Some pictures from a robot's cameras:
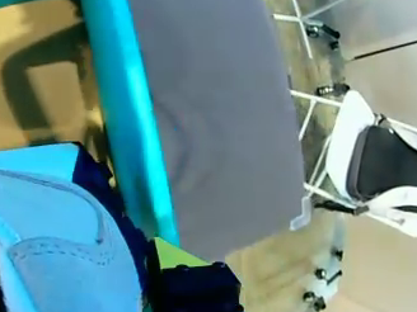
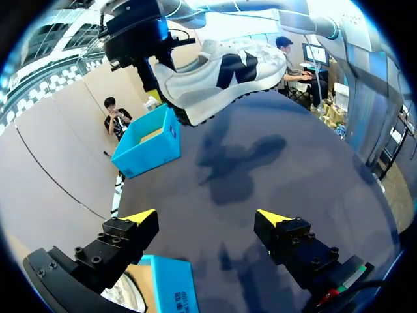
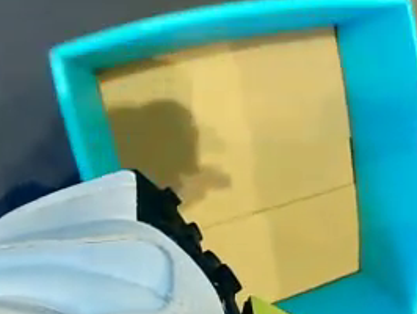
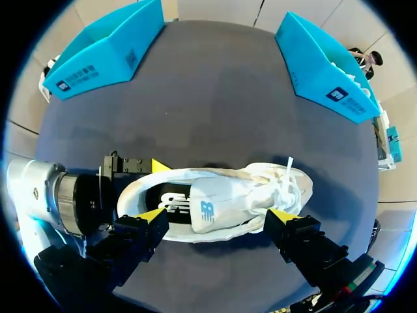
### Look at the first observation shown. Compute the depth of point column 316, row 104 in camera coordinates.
4.8 feet.

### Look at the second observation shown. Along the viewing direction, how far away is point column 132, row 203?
1.6 feet.

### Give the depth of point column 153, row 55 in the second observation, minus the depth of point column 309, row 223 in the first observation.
-4.5 feet.

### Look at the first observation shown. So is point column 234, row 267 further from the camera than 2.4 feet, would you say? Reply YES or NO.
YES.

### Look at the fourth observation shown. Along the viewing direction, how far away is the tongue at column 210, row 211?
0.4 feet.

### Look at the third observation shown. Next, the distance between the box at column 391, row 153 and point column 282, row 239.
0.6 feet.

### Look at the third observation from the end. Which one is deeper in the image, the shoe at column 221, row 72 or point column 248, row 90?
Point column 248, row 90.

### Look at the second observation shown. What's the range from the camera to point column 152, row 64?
6.0 feet.

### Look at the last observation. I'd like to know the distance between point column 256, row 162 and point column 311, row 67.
0.9 feet.

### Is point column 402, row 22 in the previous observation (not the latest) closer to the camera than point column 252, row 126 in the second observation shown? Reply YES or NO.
YES.

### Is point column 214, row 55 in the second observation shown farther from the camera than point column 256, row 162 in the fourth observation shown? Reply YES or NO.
NO.

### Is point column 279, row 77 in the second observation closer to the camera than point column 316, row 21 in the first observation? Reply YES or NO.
YES.

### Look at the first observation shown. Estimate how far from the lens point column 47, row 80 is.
0.7 feet.

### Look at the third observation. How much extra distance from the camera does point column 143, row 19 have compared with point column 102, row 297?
0.8 feet.

